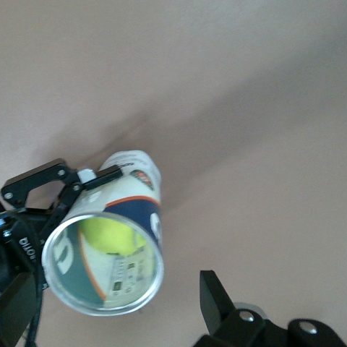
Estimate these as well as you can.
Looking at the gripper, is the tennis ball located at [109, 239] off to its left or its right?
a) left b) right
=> a)
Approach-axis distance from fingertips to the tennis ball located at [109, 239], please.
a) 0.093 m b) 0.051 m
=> a)
